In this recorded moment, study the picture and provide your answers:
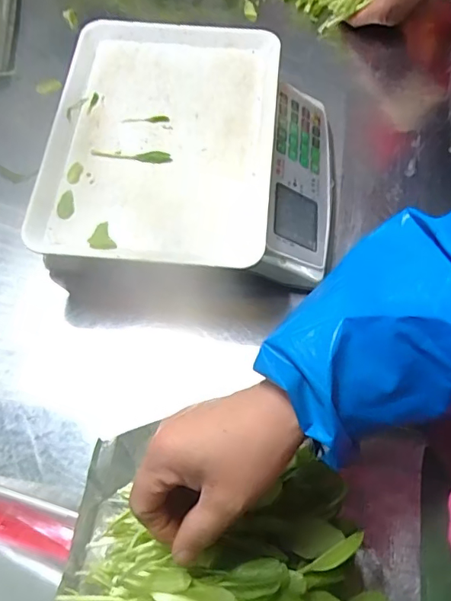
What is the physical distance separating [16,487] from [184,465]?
9.02 inches

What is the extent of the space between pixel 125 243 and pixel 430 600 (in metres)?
0.39

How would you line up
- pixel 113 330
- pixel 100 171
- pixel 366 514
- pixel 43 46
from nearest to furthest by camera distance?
pixel 366 514 < pixel 100 171 < pixel 113 330 < pixel 43 46

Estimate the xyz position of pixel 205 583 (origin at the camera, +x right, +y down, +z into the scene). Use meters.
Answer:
(-0.013, 0.181, 0.329)

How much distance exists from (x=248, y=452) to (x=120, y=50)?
17.36 inches

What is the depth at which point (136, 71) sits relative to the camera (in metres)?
0.53

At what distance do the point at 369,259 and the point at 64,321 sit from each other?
1.051ft

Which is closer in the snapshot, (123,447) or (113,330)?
(123,447)

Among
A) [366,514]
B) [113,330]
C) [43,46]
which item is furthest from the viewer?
[43,46]

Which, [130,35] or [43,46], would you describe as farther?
[43,46]

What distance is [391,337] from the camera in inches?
11.66

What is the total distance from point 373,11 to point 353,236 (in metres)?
0.29

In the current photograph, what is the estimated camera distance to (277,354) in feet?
0.99

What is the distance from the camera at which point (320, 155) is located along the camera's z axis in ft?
1.80

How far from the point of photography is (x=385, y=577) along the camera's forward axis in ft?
1.35

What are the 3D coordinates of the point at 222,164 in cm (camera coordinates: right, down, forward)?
(-0.2, -12.9, 48.5)

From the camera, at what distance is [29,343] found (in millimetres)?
506

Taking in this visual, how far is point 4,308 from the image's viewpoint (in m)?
0.52

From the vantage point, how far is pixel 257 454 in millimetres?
293

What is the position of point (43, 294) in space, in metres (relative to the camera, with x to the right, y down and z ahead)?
(-0.184, -0.006, 0.528)

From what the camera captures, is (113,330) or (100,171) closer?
(100,171)

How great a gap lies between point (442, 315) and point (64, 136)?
37.4cm

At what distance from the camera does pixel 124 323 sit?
537 millimetres
